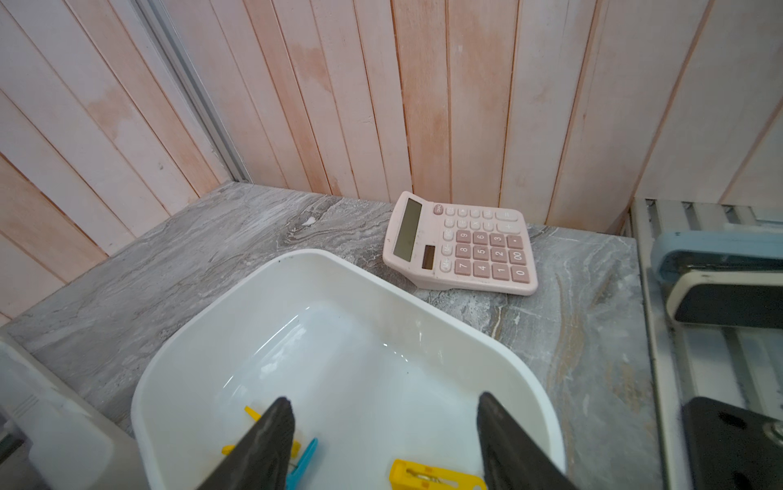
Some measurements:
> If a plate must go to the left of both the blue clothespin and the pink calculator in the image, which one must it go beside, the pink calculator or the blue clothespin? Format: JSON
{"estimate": "the blue clothespin"}
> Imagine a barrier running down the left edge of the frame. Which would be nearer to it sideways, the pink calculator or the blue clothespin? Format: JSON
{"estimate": "the blue clothespin"}
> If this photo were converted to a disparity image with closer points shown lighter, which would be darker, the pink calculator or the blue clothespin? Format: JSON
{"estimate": "the pink calculator"}
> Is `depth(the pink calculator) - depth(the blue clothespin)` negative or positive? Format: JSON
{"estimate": "positive"}
